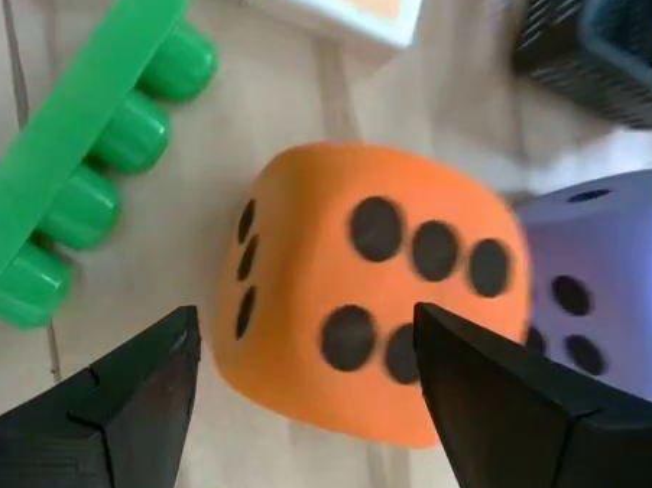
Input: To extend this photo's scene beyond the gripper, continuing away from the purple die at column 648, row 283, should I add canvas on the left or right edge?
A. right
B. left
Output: B. left
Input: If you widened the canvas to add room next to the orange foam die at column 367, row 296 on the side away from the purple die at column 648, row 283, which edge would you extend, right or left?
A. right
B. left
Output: B. left
